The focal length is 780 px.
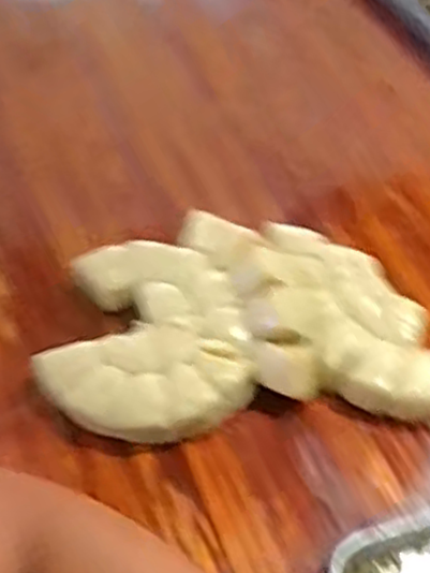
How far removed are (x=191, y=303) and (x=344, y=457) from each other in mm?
216

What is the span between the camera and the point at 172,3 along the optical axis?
119.7 cm

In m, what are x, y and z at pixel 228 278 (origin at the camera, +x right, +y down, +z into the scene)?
(0.014, -0.008, 0.807)

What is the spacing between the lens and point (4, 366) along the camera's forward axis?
30.39 inches

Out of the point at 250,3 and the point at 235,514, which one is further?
the point at 250,3

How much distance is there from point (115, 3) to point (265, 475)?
2.504 feet

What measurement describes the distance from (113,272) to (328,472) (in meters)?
0.298

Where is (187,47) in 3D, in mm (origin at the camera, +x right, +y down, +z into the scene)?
(-40, -346, 1153)

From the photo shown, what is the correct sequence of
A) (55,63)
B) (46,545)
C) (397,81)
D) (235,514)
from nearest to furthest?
(46,545), (235,514), (397,81), (55,63)

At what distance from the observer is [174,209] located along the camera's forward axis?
0.986m

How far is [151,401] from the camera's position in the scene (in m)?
0.716

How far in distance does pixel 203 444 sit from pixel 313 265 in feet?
0.719

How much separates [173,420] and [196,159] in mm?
395

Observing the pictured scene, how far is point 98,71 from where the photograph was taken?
1.139m

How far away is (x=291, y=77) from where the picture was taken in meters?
0.978

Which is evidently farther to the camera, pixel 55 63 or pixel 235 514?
pixel 55 63

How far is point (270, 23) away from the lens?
3.958 feet

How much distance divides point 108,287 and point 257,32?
58.0cm

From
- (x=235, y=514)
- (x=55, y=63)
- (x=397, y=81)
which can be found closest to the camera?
(x=235, y=514)

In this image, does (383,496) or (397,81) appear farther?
(397,81)

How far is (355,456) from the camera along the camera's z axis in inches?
28.43

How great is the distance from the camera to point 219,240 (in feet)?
2.699

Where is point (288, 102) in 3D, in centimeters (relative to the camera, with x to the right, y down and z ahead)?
(9.1, -22.5, 96.6)
